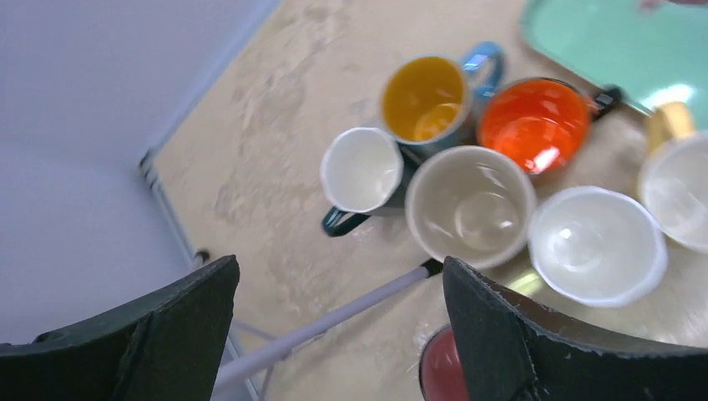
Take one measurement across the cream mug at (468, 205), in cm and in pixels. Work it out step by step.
True span ≈ 9.1 cm
Edges: (408, 190), (529, 221)
Span in the image = sqrt((529 - 408)^2 + (221 - 190)^2) = 125 px
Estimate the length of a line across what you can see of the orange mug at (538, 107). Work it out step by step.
True span ≈ 7.7 cm
Edges: (511, 84), (582, 143)
Span in the image = sqrt((582 - 511)^2 + (143 - 84)^2) = 92 px
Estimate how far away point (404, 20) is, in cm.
46.8
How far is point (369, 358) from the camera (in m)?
0.430
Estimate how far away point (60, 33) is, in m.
0.464
